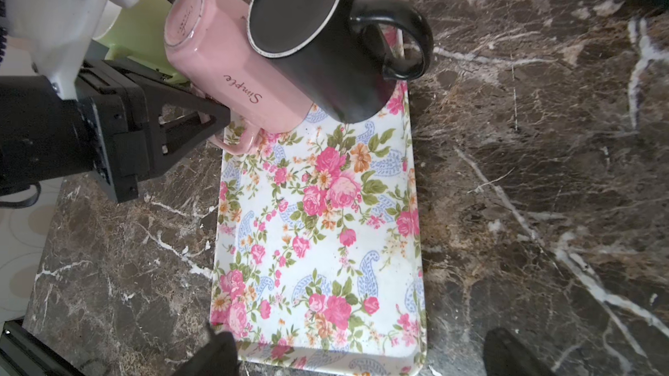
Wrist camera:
**Question:** Is the pink mug at <224, 67> closer to the image's right edge than to its left edge? Format: JSON
**Answer:** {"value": "no"}

**Question:** If the next step is grabbing the pink mug at <224, 67>, which way, right or left in the camera image, should the gripper head? Format: JSON
**Answer:** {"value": "left"}

